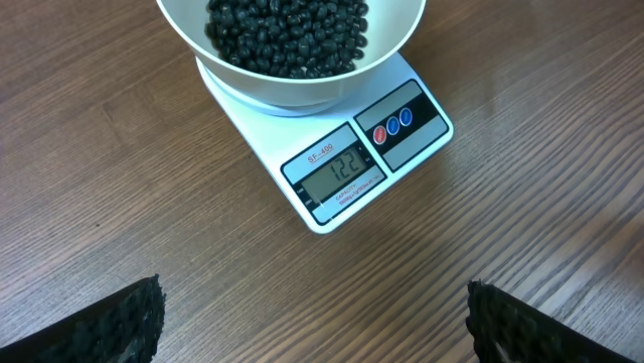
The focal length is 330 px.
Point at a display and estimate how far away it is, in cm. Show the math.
Position in the image: (343, 169)
Opposite edges: (309, 193), (360, 156)
Size in pixels = √((360 − 309)² + (193 − 156)²) = 63 px
True size ≈ 5.1 cm
Depth = focal length × true size / size in pixels = 330 × 5.1 / 63 = 26.7 cm
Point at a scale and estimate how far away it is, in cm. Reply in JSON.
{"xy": [336, 150], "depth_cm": 25.7}
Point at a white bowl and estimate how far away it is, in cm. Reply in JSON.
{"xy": [394, 15], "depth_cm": 22.9}
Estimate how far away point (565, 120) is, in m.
0.314
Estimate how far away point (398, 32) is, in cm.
20.9
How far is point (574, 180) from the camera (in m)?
0.299
